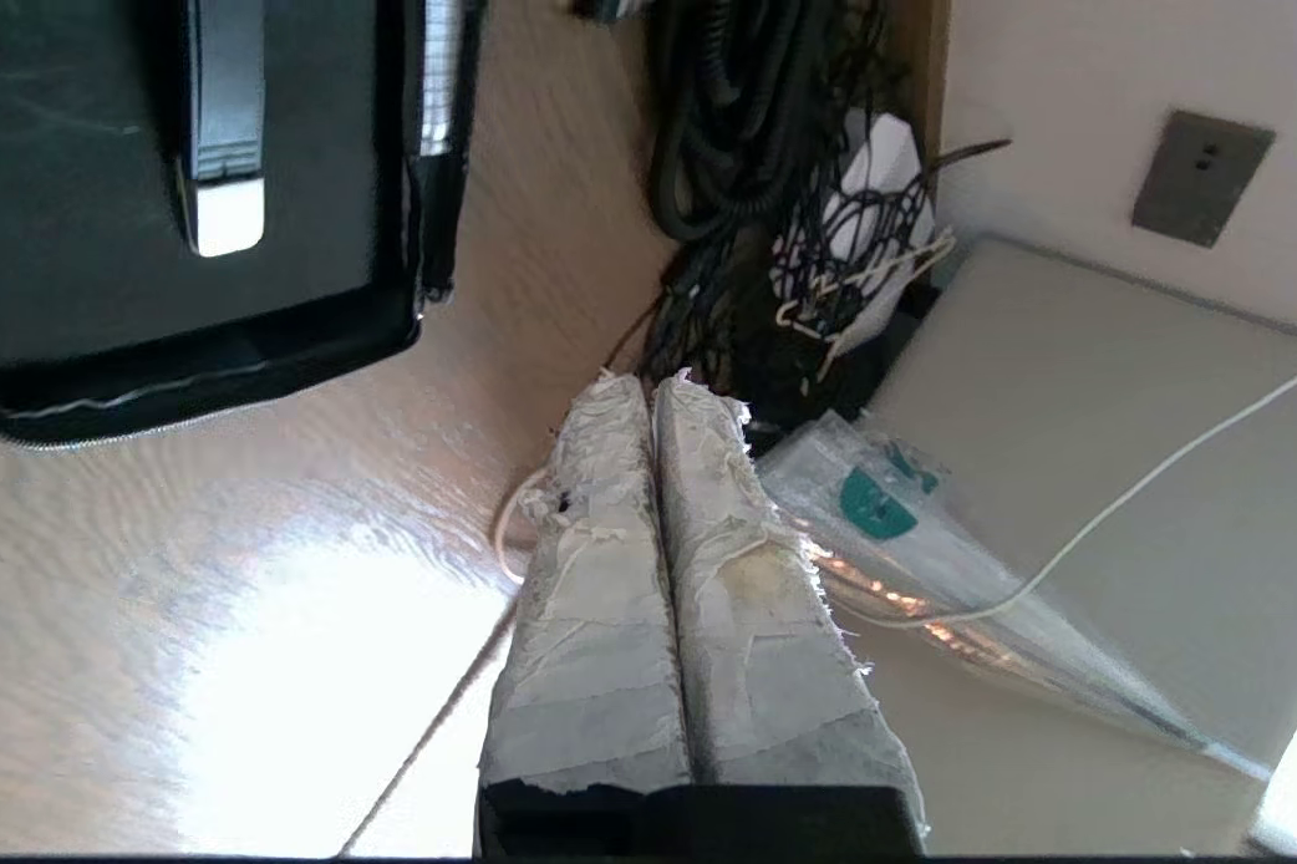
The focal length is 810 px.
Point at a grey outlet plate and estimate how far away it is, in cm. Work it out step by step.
Location: (1209, 151)
Edge pixels: (1178, 238), (1224, 120)
Apparent span = √((1224 - 1178)² + (238 - 120)²) = 127 px
True span ≈ 13.9 cm
Distance = focal length × true span / apparent span = 810 × 13.9 / 127 = 88.7 cm
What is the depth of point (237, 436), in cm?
51.6
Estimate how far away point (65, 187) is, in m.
0.24
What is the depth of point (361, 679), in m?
0.75
